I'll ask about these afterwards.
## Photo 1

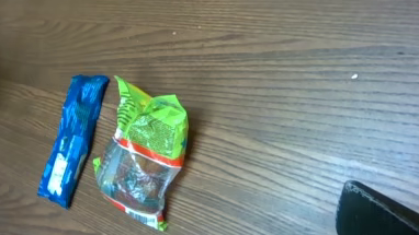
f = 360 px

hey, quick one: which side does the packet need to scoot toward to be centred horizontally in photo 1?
right
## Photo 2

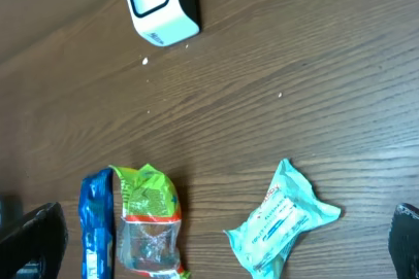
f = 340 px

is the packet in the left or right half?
right
